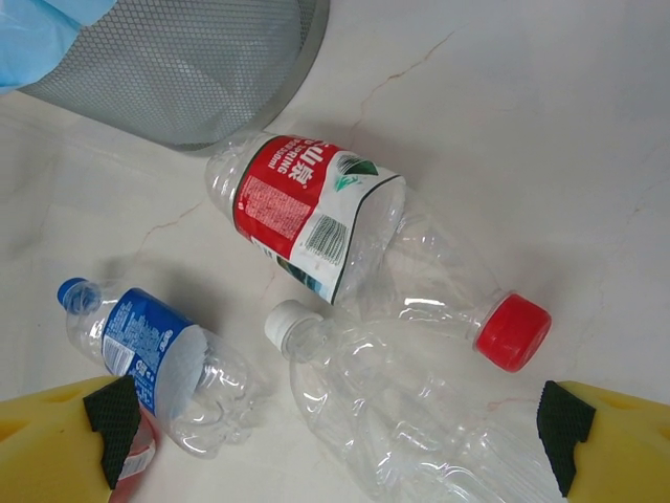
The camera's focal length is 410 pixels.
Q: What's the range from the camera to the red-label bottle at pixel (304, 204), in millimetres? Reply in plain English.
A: The camera sees the red-label bottle at pixel (304, 204) at a depth of 243 mm.
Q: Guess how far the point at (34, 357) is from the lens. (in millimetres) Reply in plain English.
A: From the lens, the point at (34, 357) is about 447 mm away.
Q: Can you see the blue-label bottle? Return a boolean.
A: True
